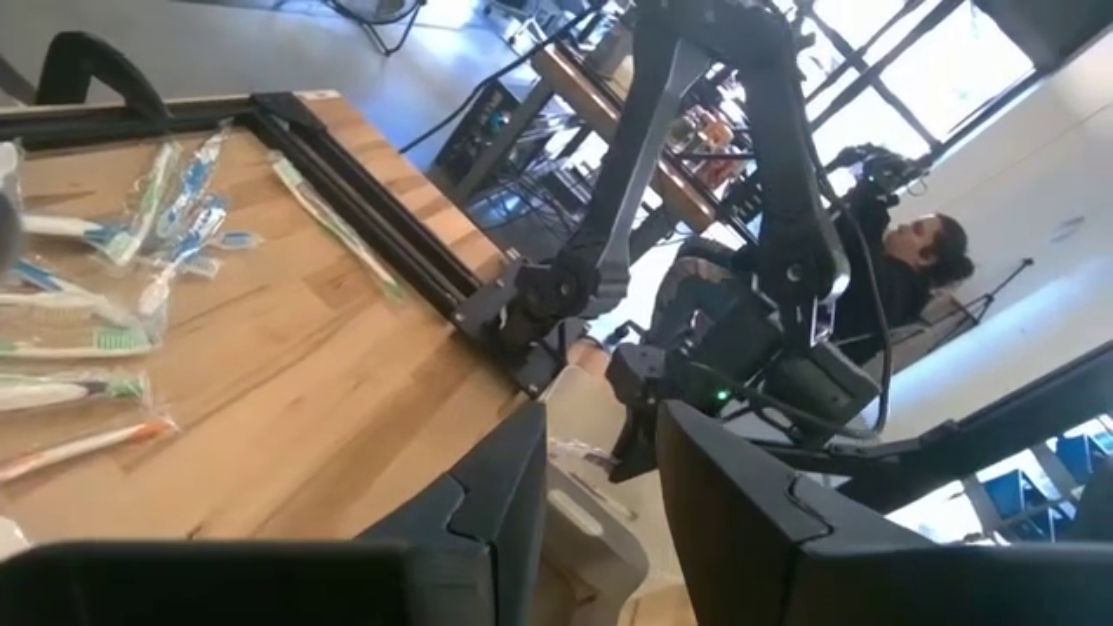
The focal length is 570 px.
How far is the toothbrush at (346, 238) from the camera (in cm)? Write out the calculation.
Actual span ≈ 19.8 cm
Opposite edges: (272, 158), (401, 297)
Span in the image = sqrt((401 - 272)^2 + (297 - 158)^2) = 190 px
Distance from the camera = focal length * actual span / span in the image = 570 * 19.8 / 190 = 59.4 cm
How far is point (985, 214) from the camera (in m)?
3.700
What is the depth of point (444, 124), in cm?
283.3
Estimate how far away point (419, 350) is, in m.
0.558
